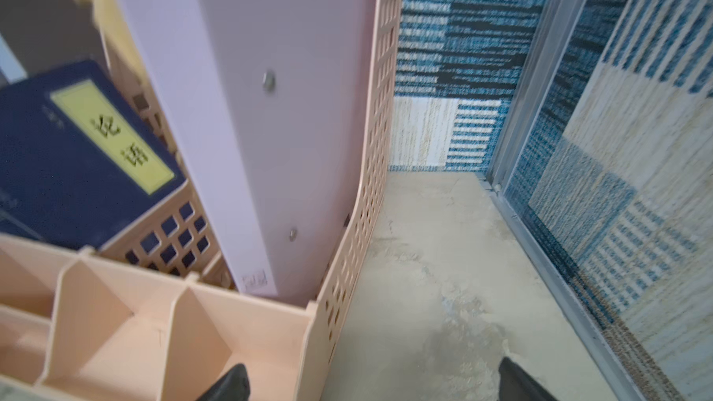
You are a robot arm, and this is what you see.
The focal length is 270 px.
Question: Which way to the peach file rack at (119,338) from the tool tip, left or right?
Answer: left

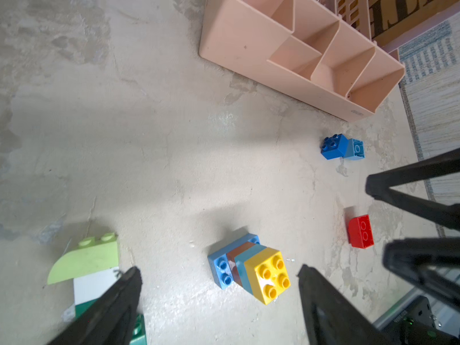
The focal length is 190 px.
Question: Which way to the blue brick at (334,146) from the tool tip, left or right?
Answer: right

